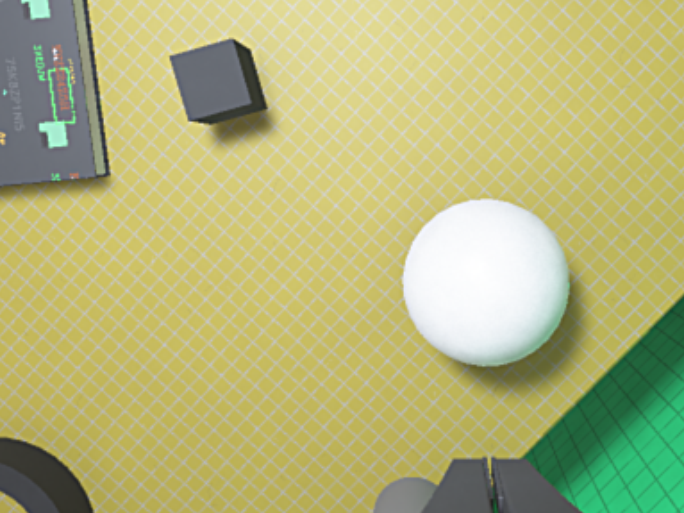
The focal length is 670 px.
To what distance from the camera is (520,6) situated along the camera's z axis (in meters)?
0.316

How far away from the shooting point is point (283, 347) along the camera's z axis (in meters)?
0.356

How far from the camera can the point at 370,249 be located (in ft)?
1.126

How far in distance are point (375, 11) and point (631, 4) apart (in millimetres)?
125

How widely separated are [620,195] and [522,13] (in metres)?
0.102

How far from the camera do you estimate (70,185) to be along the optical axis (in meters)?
0.360

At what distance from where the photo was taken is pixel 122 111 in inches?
13.83

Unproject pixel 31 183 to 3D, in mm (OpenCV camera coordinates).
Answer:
(-155, -38, 362)

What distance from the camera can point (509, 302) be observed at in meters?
0.263

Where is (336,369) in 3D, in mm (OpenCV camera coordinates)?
(-2, 58, 354)

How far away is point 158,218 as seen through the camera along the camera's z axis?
1.169 ft

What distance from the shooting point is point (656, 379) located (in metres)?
0.522
